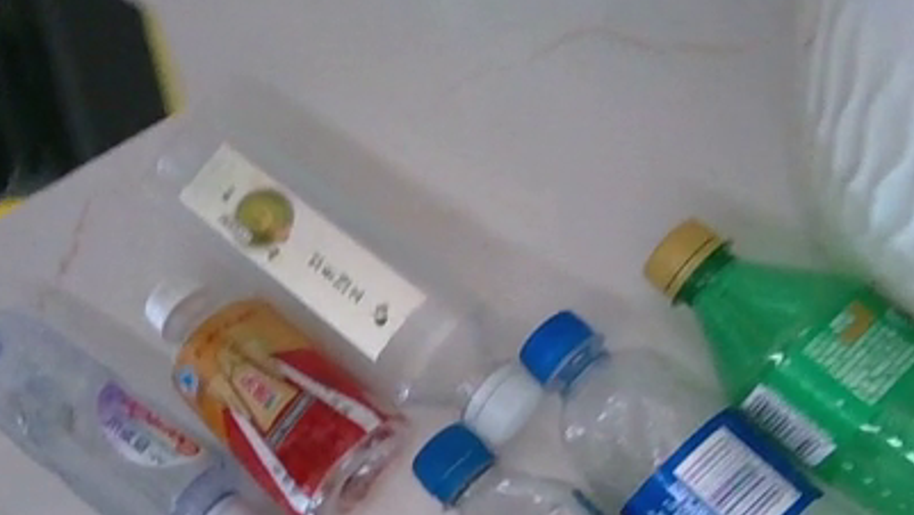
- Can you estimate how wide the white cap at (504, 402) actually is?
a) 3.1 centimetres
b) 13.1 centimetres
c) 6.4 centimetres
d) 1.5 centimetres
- a
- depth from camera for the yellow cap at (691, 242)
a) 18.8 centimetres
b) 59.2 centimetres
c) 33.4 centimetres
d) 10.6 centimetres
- c
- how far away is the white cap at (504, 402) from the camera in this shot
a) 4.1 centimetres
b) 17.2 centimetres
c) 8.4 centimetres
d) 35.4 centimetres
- d
